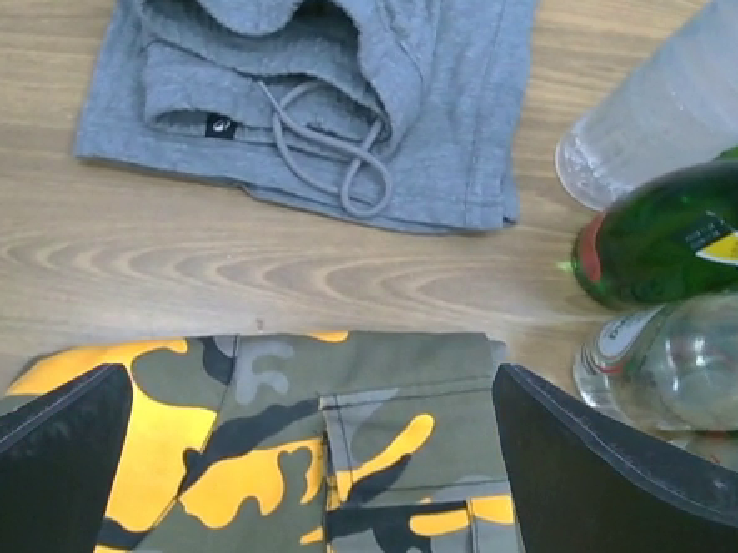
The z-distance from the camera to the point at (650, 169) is 36.8 cm.
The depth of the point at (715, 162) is 32.6 cm.
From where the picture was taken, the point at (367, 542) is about 32.2 cm away.
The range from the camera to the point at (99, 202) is 37.3 cm.
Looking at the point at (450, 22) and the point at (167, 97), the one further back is the point at (450, 22).
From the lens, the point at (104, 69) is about 37.8 cm away.
